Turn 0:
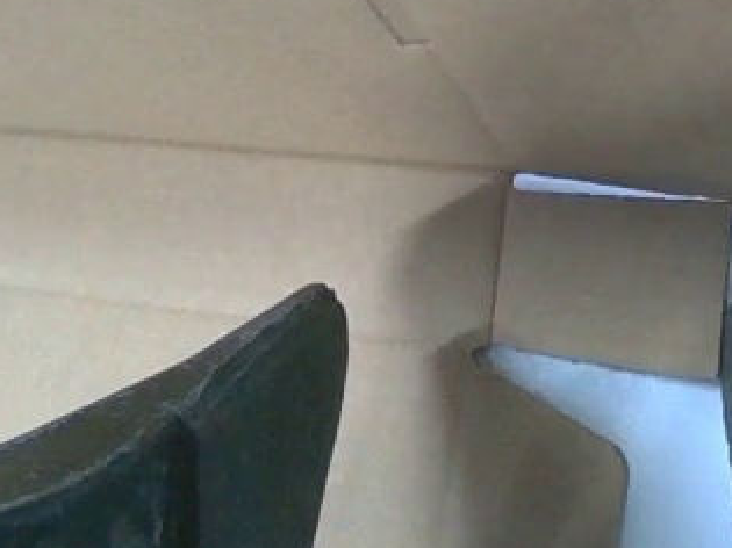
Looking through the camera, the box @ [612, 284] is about 15.7 centimetres away.
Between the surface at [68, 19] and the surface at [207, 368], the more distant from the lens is the surface at [68, 19].
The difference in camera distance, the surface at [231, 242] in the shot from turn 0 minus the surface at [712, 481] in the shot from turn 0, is 4.4 centimetres.
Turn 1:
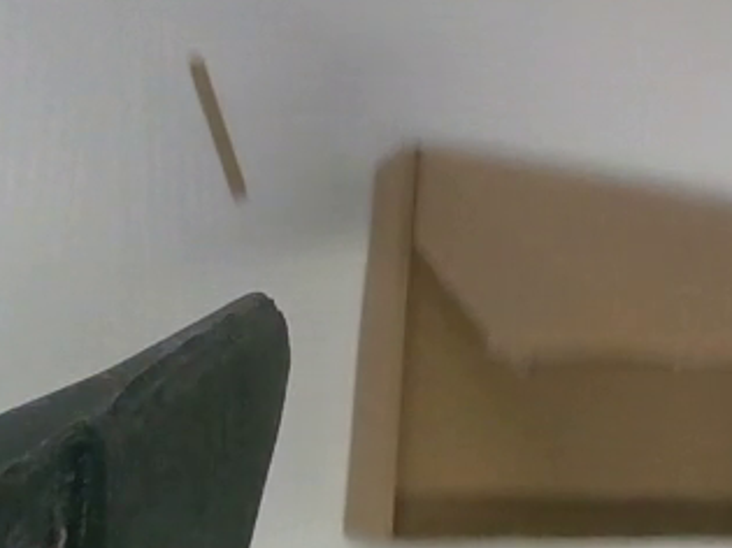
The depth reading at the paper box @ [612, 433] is 39.2 centimetres.
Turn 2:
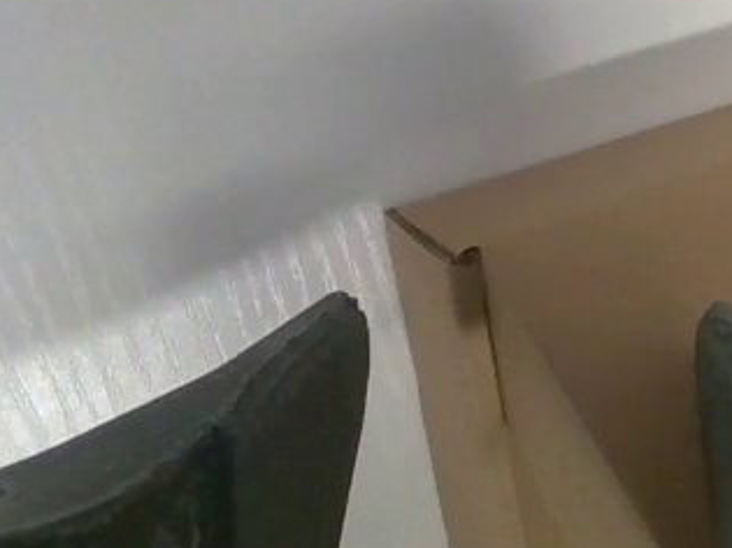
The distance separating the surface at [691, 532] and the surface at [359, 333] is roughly 5.4 centimetres.
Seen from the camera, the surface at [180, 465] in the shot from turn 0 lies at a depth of 9.3 centimetres.
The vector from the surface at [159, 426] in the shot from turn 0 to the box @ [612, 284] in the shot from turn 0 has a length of 8.3 centimetres.
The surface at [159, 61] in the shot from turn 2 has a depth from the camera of 16.5 centimetres.
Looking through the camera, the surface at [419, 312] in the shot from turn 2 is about 18.6 centimetres away.
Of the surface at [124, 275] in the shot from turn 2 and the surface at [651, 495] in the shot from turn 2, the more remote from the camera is the surface at [124, 275] in the shot from turn 2.
